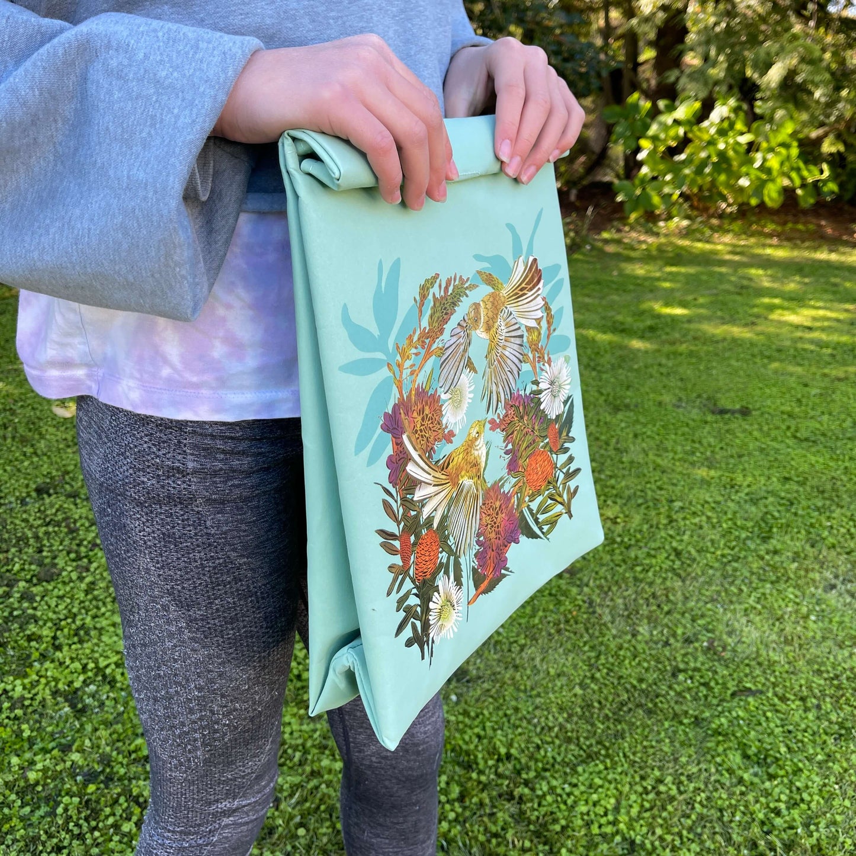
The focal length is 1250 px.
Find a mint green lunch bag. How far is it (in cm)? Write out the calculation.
Pixel: (429, 415)
Edge pixels: (394, 744), (446, 120)
Span in the image = √((446 − 394)² + (744 − 120)²) = 626 px
Real span ≈ 33.0 cm
Distance = focal length × real span ÷ span in the image = 1250 × 33.0 ÷ 626 = 65.9 cm
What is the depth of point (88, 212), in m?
0.551
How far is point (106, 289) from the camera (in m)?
0.567
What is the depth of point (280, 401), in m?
0.664
